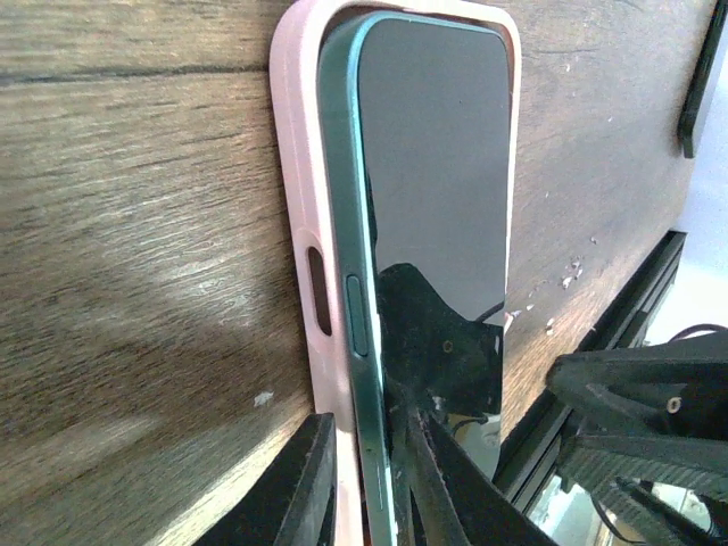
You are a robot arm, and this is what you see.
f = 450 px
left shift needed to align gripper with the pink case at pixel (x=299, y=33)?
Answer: yes
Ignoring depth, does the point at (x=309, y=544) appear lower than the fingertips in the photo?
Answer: yes
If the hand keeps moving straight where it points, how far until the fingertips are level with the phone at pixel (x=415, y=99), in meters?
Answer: 0.018 meters
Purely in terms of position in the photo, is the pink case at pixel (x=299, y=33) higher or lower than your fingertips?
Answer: higher
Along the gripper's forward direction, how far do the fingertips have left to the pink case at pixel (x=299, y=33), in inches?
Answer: 0.3 inches
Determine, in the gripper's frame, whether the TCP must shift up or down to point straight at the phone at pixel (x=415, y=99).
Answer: up
